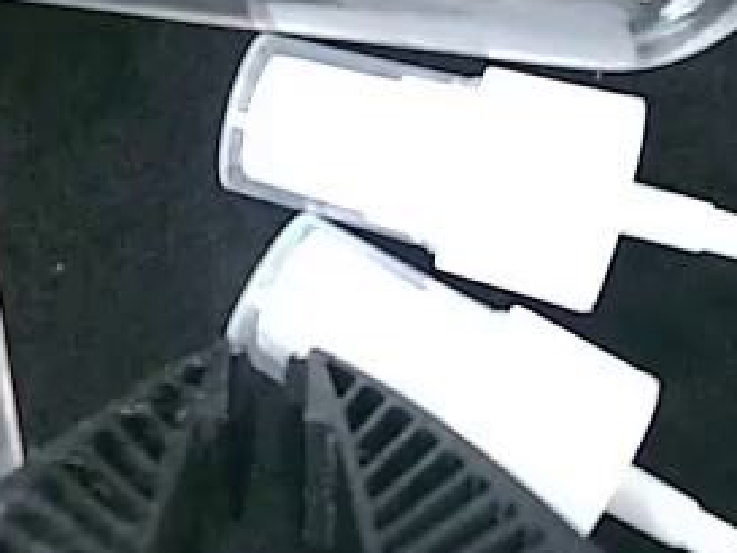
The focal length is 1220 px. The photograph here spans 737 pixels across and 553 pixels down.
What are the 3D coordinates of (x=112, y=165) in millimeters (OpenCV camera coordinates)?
(-33, -14, 155)

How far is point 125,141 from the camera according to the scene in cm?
15.4

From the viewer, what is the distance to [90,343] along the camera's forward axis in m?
0.157

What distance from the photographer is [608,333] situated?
15.9 centimetres

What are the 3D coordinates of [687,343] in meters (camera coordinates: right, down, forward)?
(0.041, 0.009, 0.159)

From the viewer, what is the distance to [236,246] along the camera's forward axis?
0.512 feet

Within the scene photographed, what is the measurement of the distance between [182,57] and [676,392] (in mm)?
76

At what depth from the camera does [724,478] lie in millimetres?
159

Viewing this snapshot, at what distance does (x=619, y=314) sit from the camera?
15.9cm

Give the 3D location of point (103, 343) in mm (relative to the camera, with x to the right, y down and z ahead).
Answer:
(-34, 9, 157)

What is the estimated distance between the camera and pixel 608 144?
0.459ft

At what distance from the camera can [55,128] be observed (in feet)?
0.512

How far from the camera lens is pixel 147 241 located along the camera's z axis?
15.4 centimetres
